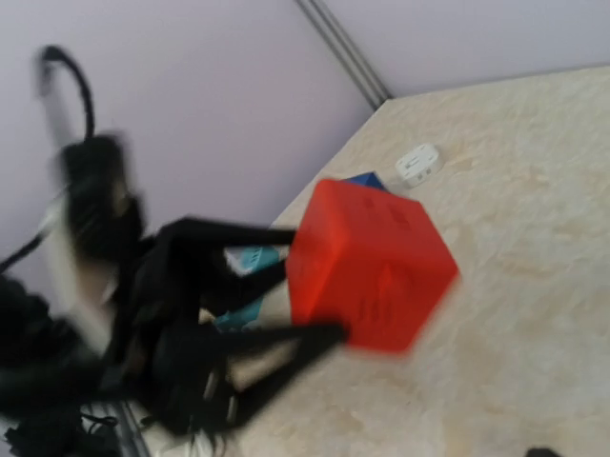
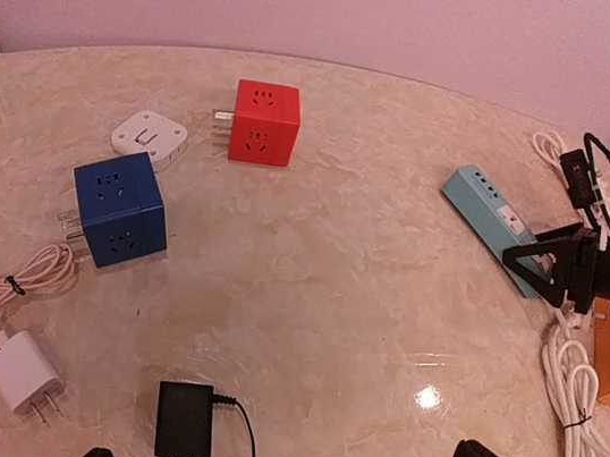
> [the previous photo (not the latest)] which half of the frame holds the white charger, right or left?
Right.
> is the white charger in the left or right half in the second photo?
Left.
